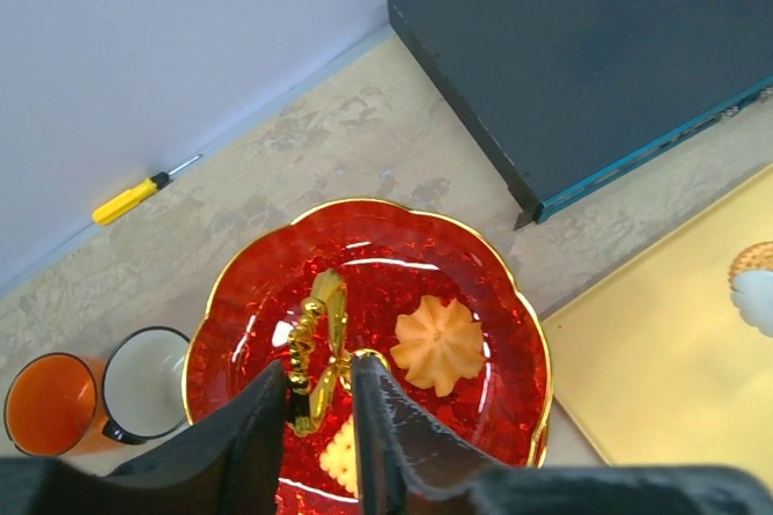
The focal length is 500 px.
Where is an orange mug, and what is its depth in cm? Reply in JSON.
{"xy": [57, 417], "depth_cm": 45.1}
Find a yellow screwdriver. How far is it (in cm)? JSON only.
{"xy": [129, 199], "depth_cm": 55.9}
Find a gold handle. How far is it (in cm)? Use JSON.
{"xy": [315, 405], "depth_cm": 13.6}
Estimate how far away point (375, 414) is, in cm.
9.7
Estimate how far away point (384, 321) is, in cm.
23.1
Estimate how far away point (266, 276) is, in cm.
23.9
